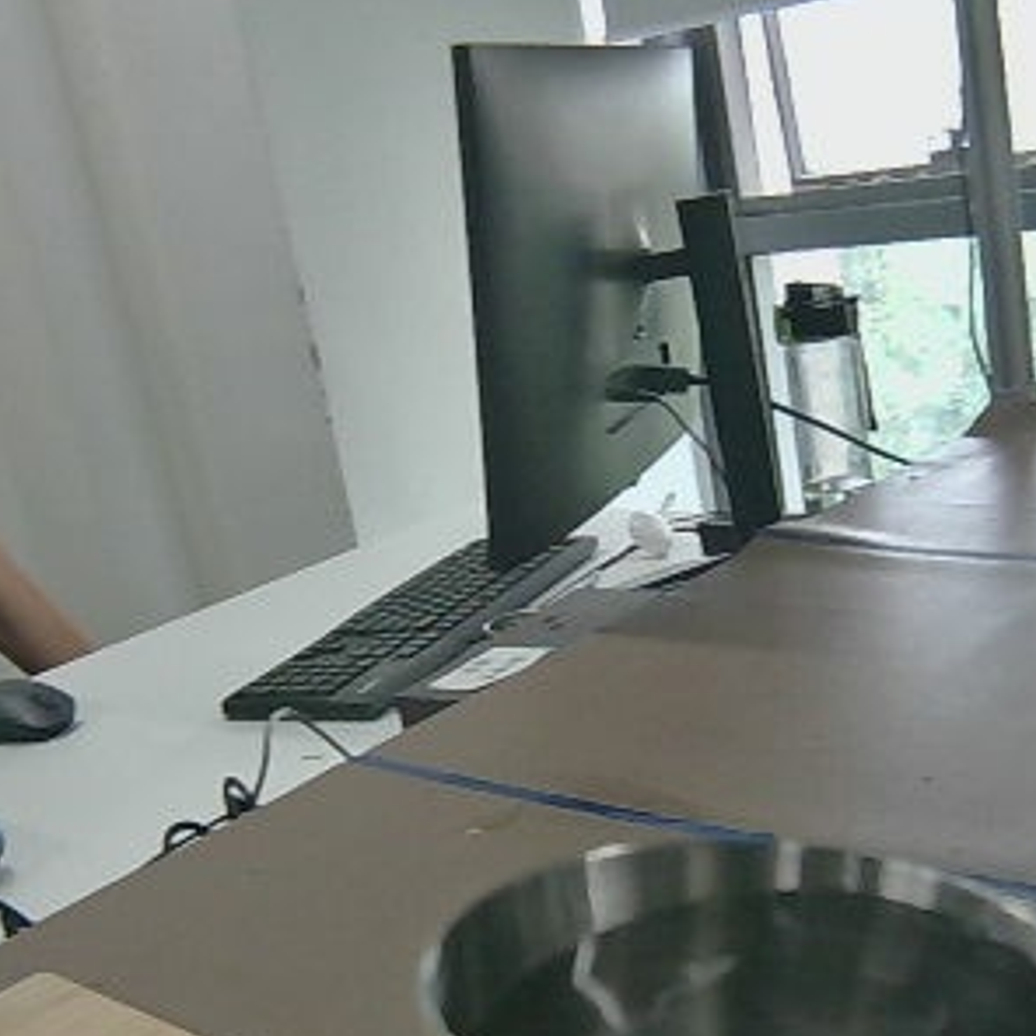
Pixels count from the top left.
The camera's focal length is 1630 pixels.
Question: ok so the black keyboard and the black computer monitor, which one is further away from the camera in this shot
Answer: The black keyboard.

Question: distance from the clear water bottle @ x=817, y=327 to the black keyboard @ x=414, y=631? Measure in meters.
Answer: Approximately 0.444 m.

